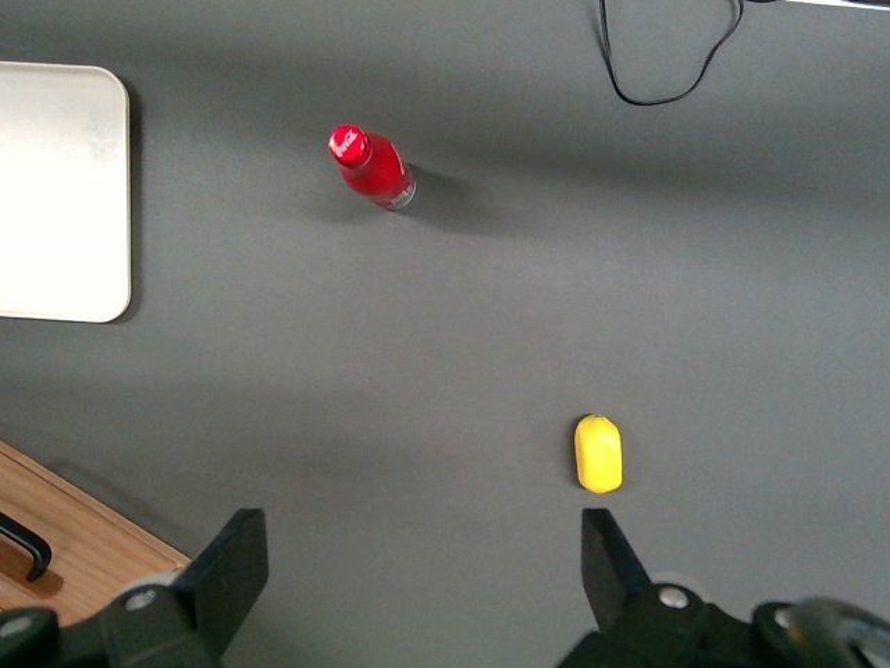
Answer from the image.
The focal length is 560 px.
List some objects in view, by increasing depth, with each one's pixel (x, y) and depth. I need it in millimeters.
red bottle: [370, 164], 404 mm
yellow block: [597, 440], 553 mm

